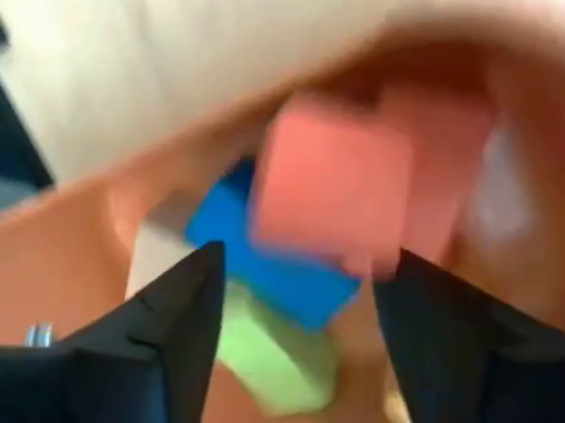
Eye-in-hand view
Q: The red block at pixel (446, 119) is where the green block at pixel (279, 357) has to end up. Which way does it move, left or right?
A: right
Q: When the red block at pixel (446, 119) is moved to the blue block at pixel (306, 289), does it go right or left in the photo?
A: left
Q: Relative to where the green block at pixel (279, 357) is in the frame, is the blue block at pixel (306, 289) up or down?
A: up
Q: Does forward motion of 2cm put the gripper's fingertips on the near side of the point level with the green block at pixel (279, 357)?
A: Yes
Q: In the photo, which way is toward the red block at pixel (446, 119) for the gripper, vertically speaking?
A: up
